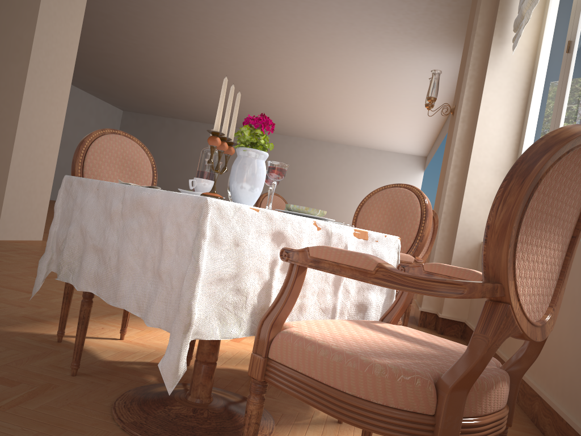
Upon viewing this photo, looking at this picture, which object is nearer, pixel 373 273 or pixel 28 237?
pixel 373 273

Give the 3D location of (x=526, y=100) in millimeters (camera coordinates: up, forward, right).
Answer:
(987, 4027, 1887)

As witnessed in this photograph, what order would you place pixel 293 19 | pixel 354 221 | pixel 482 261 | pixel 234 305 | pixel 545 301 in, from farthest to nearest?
1. pixel 293 19
2. pixel 354 221
3. pixel 234 305
4. pixel 545 301
5. pixel 482 261

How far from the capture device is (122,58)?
12630 millimetres

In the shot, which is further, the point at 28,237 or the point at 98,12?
the point at 98,12

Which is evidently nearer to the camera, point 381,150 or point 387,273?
point 387,273

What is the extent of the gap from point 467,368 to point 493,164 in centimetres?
352

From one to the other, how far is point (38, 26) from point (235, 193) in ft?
14.4

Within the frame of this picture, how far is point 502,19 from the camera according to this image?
13.4 ft

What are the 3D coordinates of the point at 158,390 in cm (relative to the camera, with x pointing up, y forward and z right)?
(-55, 166, -44)

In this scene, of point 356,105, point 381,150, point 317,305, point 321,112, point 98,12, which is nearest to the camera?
point 317,305

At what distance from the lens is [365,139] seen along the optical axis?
56.5 ft

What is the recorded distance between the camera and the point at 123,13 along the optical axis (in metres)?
9.51

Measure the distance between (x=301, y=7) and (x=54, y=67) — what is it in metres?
4.09

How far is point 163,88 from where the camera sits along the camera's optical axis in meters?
15.1

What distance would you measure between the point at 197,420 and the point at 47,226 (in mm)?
6611

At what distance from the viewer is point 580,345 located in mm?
1849

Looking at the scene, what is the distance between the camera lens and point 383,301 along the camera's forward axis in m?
1.58

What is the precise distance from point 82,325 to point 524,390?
6.48 feet

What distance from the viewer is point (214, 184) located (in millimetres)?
1366

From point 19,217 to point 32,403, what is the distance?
4109mm

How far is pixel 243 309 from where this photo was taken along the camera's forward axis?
1163mm

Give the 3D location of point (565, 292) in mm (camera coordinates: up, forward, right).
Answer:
(-284, 2088, 1141)
